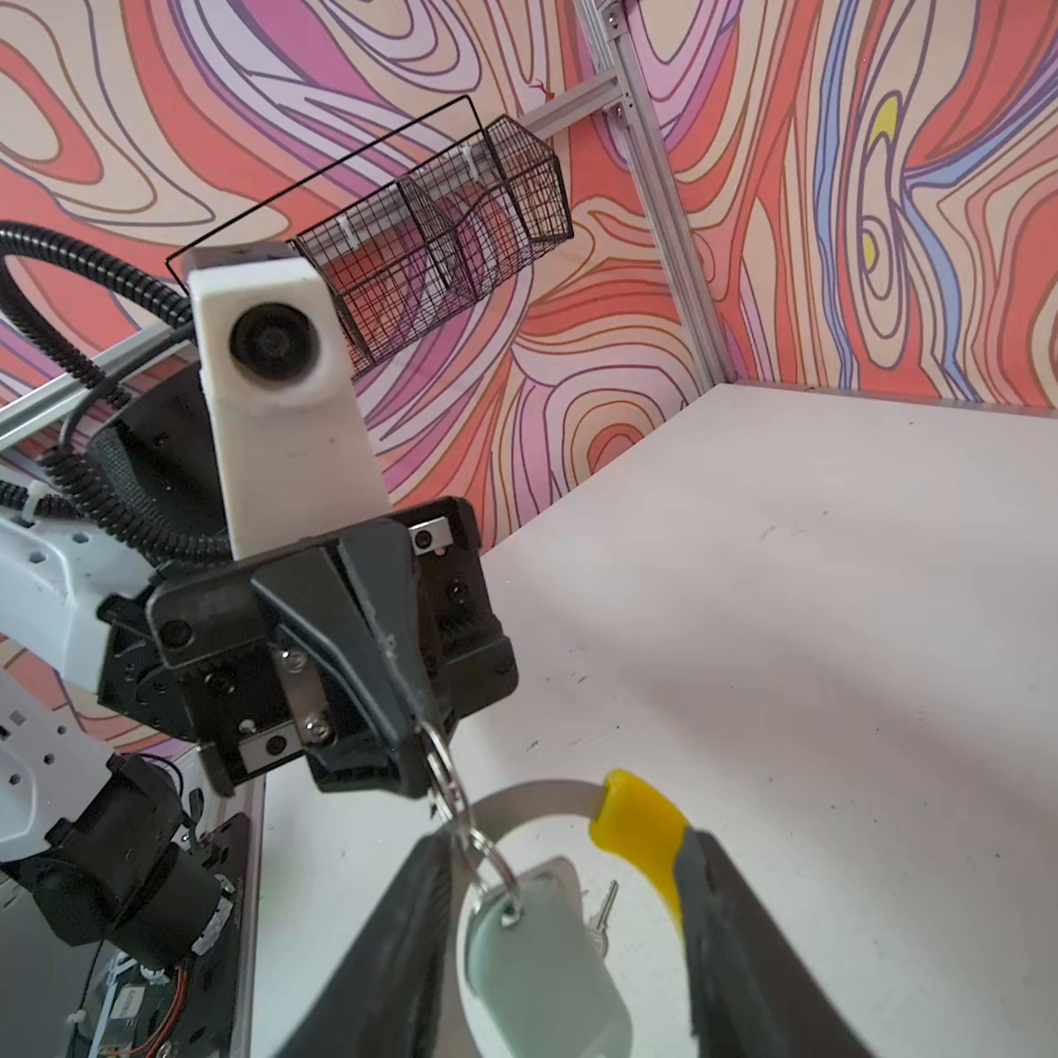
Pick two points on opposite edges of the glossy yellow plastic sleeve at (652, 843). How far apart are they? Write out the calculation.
Real size: about 1.2 cm
Opposite edges: (632, 864), (683, 814)
Apparent size = sqrt((683 - 632)^2 + (864 - 814)^2) = 71 px
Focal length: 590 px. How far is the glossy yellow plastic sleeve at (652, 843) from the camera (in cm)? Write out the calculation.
Distance from the camera = focal length * real size / apparent size = 590 * 1.2 / 71 = 10.0 cm
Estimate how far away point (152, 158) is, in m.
0.574
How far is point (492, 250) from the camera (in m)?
0.688
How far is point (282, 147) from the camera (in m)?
0.612
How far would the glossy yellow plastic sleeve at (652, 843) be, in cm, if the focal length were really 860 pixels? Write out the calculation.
Distance from the camera = focal length * real size / apparent size = 860 * 1.2 / 71 = 14.5 cm
